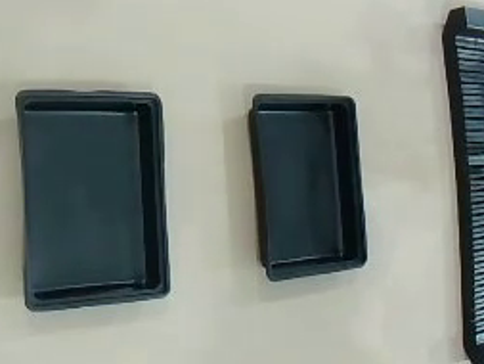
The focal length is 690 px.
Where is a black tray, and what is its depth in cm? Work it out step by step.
Position in the image: (90, 142)
Edges: (89, 92), (97, 302)
Size in pixels = √((97 - 89)² + (302 - 92)²) = 210 px
Actual size ≈ 18.9 cm
Distance from the camera = focal length · actual size / size in pixels = 690 · 18.9 / 210 = 62.1 cm
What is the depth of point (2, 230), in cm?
60.2
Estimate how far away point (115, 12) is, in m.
0.63
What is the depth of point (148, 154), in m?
0.64
